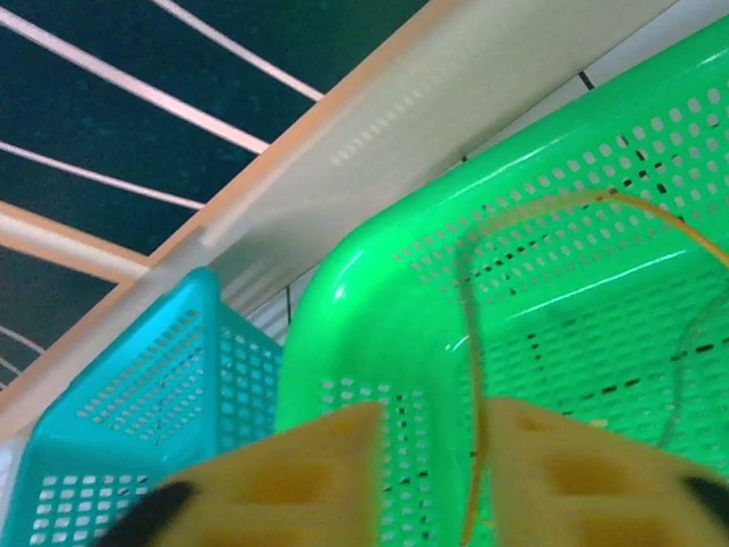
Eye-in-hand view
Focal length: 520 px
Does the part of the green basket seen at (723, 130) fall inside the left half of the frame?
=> No.
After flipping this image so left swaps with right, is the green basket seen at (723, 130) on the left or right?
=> Left.
